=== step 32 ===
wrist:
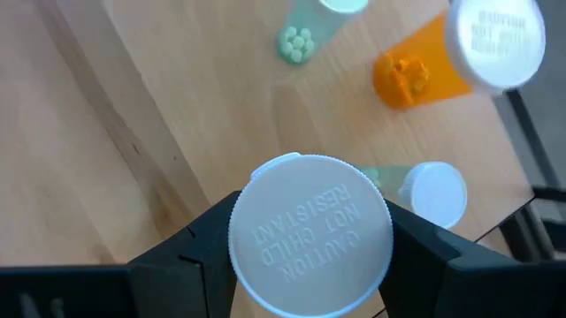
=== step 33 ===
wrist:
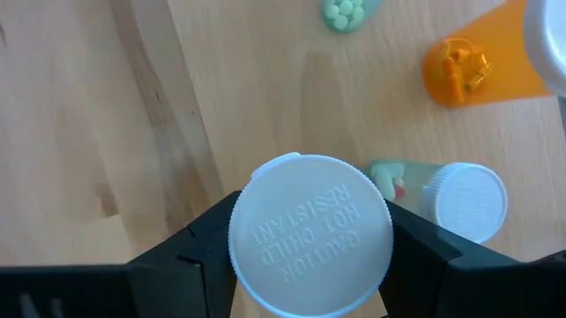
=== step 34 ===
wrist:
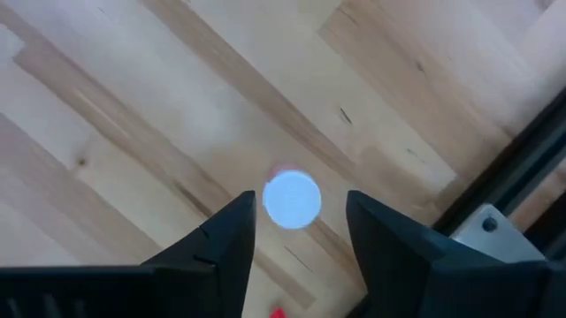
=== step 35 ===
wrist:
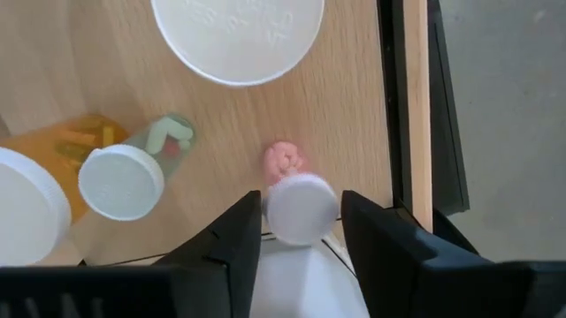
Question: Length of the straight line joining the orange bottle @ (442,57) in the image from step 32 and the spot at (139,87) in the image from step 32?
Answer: It comes to 15.3cm.

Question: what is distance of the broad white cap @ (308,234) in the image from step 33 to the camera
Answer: Depth: 7.5cm.

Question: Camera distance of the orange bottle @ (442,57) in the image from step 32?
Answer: Roughly 12.7cm.

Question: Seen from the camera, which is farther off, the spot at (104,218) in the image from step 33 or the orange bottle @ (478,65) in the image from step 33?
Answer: The spot at (104,218) in the image from step 33 is further.

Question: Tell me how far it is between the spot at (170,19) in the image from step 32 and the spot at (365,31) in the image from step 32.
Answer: Approximately 11.8cm.

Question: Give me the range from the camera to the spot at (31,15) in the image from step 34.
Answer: 18.3cm, roughly.

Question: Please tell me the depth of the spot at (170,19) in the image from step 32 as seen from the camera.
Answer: I'd estimate 15.7cm.

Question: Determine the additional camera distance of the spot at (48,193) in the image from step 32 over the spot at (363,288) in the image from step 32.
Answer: The gap is 7.1cm.

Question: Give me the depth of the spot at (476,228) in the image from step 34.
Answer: The spot at (476,228) in the image from step 34 sits about 17.5cm away.

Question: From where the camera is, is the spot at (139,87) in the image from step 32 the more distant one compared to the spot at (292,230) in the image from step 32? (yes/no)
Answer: Yes.

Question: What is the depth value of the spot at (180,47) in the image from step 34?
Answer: I'd say 18.8cm.

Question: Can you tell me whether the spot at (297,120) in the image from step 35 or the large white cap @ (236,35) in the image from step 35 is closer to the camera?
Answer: The large white cap @ (236,35) in the image from step 35, by the look of it.

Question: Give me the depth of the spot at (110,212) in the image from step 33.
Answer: 14.7cm or so.

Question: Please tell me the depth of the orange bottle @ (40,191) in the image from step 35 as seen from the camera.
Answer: Estimated at 9.6cm.

